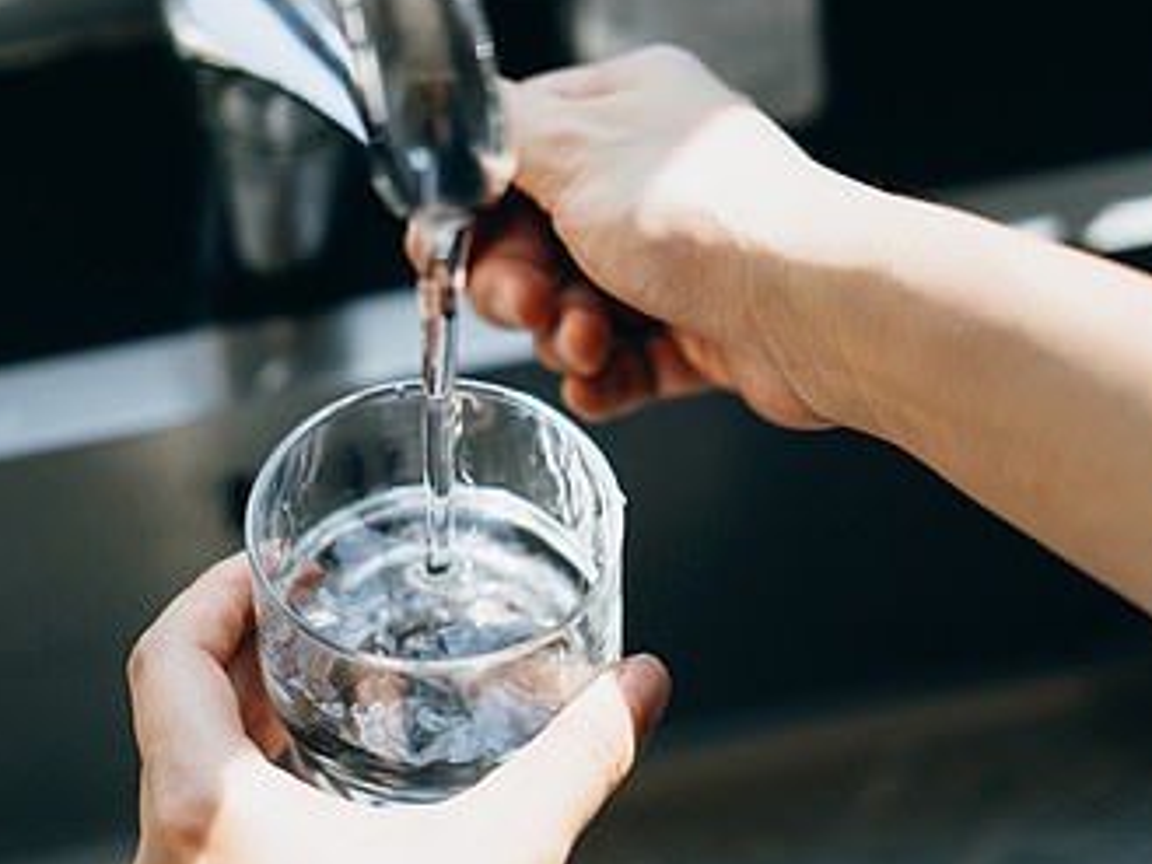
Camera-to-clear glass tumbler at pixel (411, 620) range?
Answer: Roughly 716 mm
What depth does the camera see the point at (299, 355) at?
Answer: Roughly 831 mm
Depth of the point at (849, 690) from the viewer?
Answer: Roughly 926 mm
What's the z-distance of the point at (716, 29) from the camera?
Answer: Roughly 860 mm
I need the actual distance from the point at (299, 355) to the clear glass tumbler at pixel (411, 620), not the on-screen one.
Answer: Roughly 132 mm
